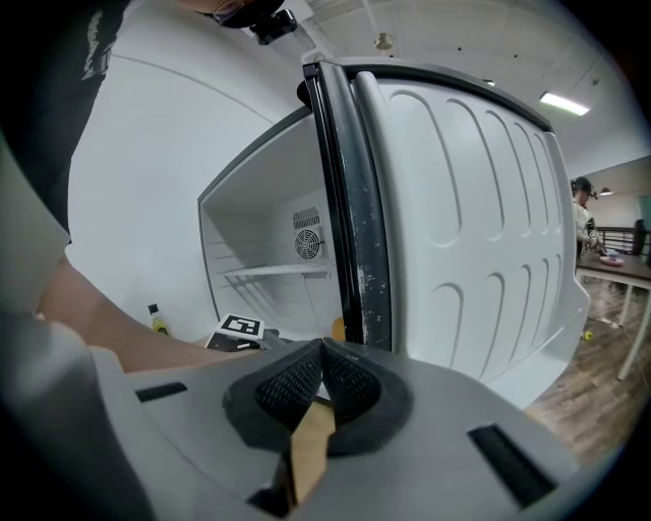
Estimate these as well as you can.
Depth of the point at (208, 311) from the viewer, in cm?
52.3
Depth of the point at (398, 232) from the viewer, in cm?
8.7
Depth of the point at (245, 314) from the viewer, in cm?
39.2
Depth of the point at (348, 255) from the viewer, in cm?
9.7
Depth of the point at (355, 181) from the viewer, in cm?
8.9
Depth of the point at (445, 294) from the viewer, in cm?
9.9
